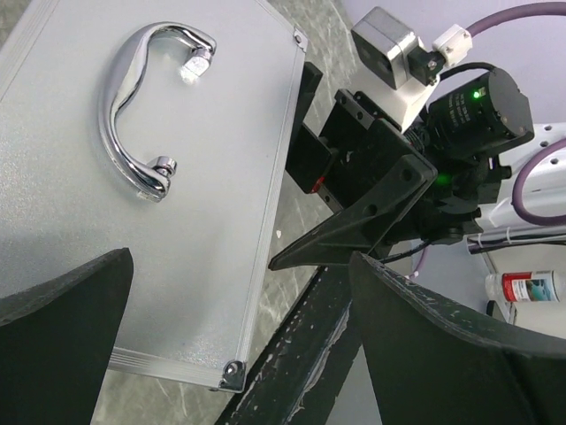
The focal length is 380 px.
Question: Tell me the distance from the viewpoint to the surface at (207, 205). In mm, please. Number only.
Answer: 198

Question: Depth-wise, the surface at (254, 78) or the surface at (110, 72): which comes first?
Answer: surface at (110, 72)

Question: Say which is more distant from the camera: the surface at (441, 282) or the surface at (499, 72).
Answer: surface at (441, 282)

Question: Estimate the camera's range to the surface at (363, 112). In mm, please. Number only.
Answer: 295

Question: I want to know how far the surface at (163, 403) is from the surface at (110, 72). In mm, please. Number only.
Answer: 275

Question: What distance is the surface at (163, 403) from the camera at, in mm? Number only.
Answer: 319

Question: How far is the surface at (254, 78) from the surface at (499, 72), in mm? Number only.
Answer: 196

